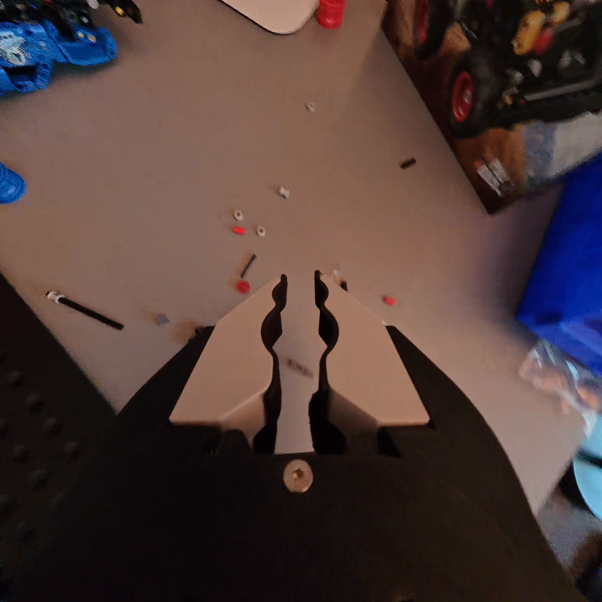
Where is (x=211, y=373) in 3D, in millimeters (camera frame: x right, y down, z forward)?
(-27, 22, 75)

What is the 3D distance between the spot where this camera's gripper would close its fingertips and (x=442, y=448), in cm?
11.1

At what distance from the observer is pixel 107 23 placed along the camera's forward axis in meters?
0.257

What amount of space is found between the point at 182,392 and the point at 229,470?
1.11 inches

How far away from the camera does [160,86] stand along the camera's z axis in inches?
9.94

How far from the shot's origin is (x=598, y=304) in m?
0.180

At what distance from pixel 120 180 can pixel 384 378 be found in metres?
0.280

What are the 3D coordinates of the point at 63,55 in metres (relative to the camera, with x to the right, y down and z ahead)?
(-0.207, -0.213, 0.220)

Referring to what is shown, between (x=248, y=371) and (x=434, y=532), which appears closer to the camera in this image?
(x=434, y=532)

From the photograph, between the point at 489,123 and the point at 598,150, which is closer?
the point at 598,150

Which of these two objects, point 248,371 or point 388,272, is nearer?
point 248,371

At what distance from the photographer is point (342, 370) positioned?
7.7 centimetres

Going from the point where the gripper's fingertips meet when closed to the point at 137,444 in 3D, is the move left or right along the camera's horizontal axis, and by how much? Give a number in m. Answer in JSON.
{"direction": "left", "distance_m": 0.038}

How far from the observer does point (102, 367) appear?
203 millimetres

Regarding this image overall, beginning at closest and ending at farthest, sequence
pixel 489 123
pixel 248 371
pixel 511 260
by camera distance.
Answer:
pixel 248 371
pixel 489 123
pixel 511 260

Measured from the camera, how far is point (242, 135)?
0.254 metres

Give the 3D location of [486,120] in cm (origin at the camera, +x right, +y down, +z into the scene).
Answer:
(17.5, -17.0, 23.7)

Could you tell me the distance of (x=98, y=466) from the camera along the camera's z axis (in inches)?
2.13

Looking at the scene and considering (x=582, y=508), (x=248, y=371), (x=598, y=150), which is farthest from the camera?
(x=582, y=508)

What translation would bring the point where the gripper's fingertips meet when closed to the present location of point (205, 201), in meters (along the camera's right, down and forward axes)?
(-0.090, -0.079, 0.086)

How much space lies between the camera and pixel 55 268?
21.2 cm

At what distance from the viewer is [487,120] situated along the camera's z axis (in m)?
0.236

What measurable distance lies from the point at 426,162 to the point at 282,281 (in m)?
0.253

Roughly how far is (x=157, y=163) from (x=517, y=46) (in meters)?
0.315

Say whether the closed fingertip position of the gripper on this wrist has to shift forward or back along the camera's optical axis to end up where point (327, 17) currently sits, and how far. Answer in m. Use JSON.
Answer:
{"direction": "forward", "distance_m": 0.129}

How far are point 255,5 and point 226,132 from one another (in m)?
0.163

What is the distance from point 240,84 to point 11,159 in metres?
0.222
